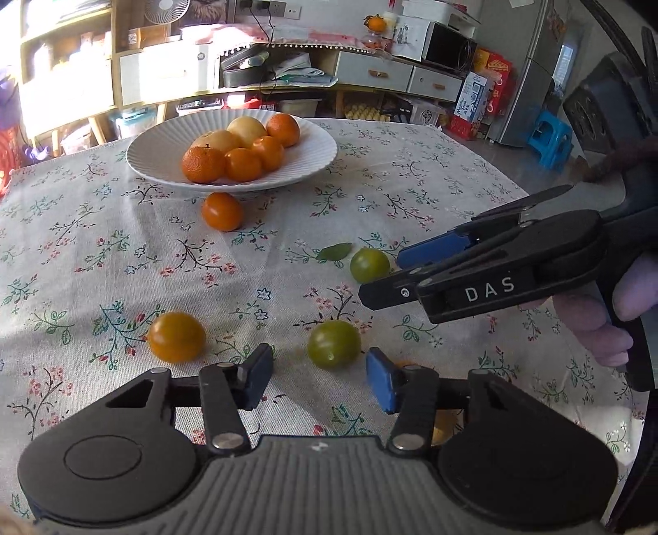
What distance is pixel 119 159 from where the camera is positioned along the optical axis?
0.941ft

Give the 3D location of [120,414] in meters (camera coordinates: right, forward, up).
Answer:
(-0.051, 0.061, -0.034)

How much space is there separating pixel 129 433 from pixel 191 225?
0.680 feet

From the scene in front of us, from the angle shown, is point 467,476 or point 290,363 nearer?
point 467,476

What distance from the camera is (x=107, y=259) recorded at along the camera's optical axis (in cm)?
19.0

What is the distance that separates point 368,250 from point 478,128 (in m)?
2.044

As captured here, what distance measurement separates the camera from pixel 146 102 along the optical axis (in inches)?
33.92

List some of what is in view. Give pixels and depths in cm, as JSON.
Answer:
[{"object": "green leaf", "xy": [335, 251], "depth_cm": 23.7}, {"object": "orange fruit", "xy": [177, 337], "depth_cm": 14.5}, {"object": "white ribbed plate", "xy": [312, 142], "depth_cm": 30.7}, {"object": "green fruit", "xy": [334, 343], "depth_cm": 15.9}]

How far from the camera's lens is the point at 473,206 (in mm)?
336

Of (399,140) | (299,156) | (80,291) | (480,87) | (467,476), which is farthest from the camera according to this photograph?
(480,87)

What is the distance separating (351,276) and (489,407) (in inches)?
6.37

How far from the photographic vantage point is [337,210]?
0.881ft

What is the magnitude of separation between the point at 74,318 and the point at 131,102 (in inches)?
43.10

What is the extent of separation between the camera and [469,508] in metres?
0.037

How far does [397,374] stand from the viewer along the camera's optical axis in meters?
0.101

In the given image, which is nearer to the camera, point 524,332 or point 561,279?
point 561,279

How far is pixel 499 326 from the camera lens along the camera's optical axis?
205mm

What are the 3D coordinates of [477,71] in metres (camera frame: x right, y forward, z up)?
(1.011, 1.417, 1.344)
